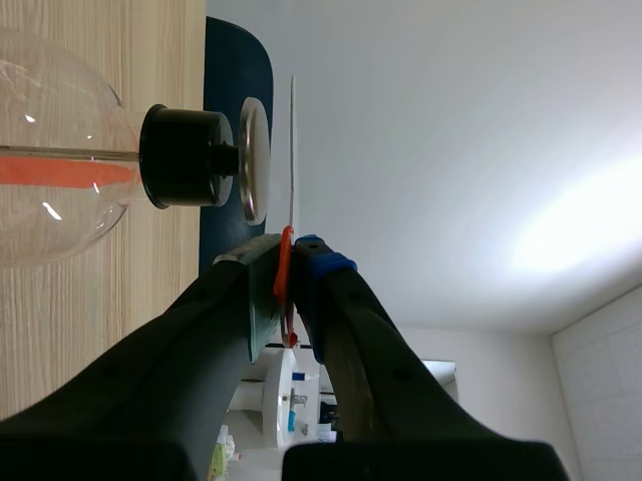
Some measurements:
Query: Of the black stopper at pixel (186, 158) and the spot at (587, 347), which lies nearer to the camera?
Result: The black stopper at pixel (186, 158)
Query: Say which is nearer to the lens: the spot at (605, 380) or the metal plate at pixel (254, 160).
Result: The metal plate at pixel (254, 160)
Query: Which is at a greater distance from the camera, the spot at (570, 338) or the spot at (34, 191)?
Result: The spot at (570, 338)
